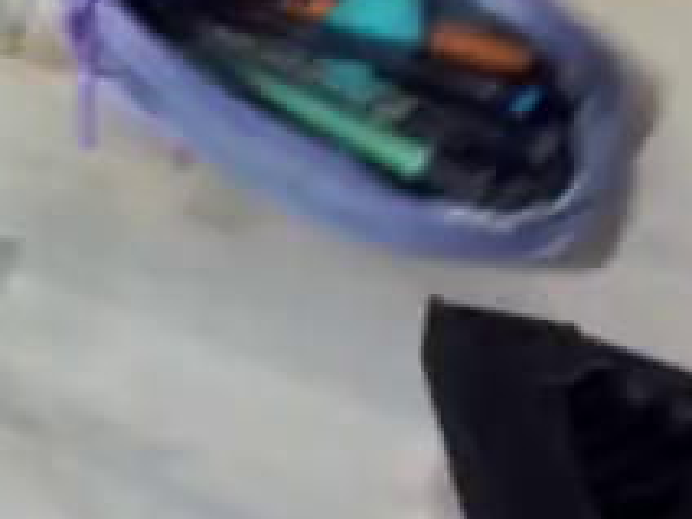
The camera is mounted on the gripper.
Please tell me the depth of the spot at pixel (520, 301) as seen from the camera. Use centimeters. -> 44.4 cm
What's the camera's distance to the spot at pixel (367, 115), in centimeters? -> 43.2 cm
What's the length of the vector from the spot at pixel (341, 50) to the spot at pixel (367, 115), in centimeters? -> 2.6 cm
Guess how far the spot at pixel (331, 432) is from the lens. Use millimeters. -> 462 mm
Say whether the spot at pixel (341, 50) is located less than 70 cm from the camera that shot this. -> yes
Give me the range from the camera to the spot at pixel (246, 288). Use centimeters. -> 48.0 cm
